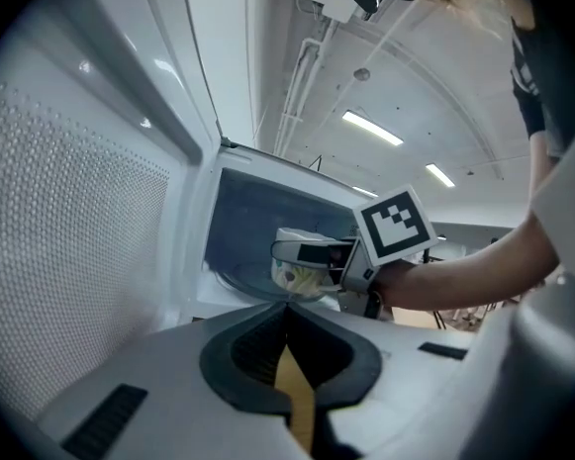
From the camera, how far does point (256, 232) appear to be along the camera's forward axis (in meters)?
0.460

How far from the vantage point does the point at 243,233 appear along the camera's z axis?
446 mm

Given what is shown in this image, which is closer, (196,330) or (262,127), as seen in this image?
(196,330)

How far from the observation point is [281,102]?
2.375 m

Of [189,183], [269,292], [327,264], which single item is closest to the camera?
[189,183]

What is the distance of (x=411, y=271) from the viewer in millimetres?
126

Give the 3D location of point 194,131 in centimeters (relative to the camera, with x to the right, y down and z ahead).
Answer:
(-6.4, -6.8, 8.1)

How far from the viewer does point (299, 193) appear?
212 mm

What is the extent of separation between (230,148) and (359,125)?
2.863 metres

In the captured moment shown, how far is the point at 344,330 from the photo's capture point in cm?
6.5

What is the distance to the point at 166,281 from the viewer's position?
10.6 centimetres

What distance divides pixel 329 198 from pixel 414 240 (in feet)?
0.430

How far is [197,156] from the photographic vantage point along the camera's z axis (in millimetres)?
104

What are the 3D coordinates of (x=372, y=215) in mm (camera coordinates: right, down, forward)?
(84, -14, 135)

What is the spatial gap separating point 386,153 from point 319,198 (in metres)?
4.869

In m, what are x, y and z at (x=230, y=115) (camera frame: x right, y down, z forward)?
(-0.485, -0.977, 1.029)

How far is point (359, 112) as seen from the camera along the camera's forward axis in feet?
8.265

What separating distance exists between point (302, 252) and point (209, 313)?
15.3cm

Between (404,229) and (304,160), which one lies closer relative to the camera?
(404,229)

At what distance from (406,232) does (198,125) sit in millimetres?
190

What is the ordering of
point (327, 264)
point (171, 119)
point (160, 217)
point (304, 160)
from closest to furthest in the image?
1. point (171, 119)
2. point (160, 217)
3. point (327, 264)
4. point (304, 160)

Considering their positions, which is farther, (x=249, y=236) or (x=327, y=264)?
(x=249, y=236)

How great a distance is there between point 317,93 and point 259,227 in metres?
3.399
